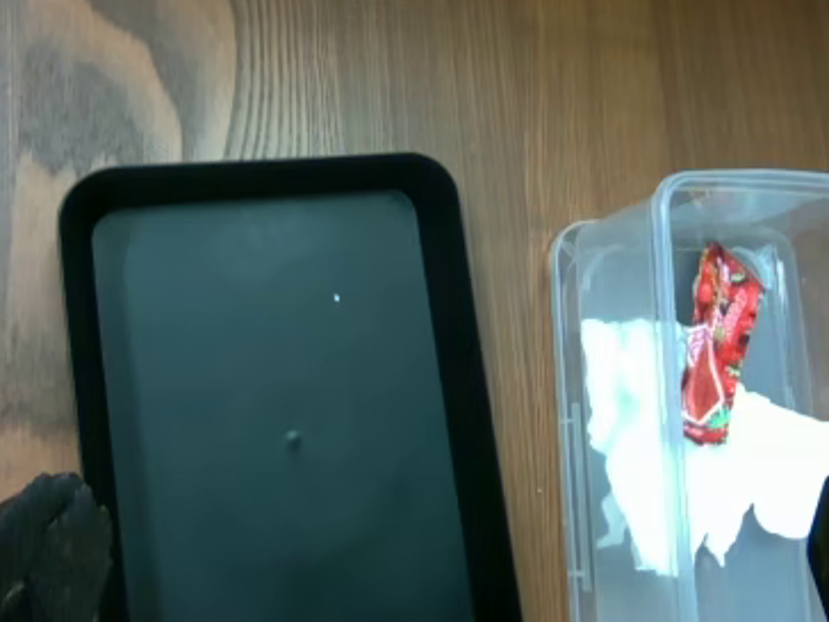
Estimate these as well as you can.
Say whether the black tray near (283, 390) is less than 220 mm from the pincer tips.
Nope
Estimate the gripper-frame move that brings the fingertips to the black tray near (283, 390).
88 mm to the left; 156 mm down; 234 mm forward
